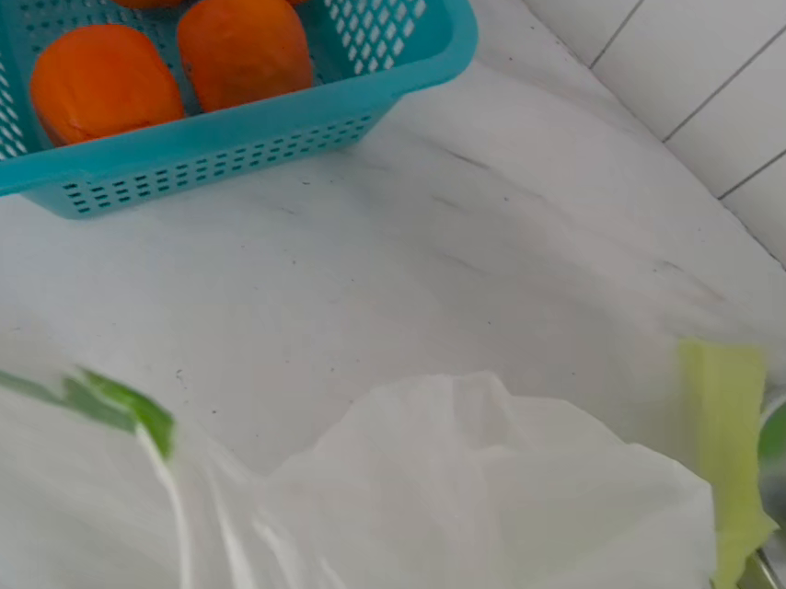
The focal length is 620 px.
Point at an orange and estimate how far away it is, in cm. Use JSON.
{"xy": [243, 38], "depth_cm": 33.3}
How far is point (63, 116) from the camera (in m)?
0.305
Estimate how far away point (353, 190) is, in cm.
38.8
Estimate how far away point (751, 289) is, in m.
0.415
